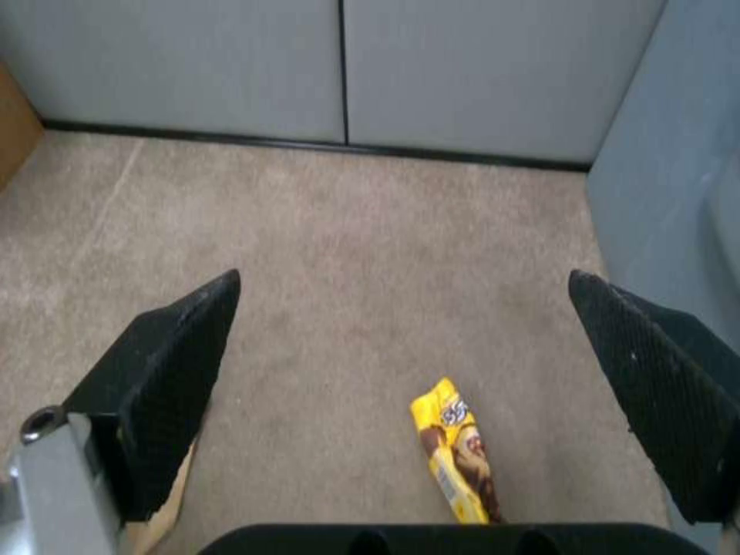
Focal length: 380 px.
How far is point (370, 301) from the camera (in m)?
0.494
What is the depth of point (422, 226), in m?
0.560
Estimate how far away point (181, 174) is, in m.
0.627
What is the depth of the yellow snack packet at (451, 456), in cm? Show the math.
Physical size ≈ 5.8 cm
Opposite edges: (429, 464), (484, 446)
Apparent size = √((484 - 429)² + (464 - 446)²) = 58 px
Distance from the camera = focal length · physical size / apparent size = 380 · 5.8 / 58 = 38.0 cm
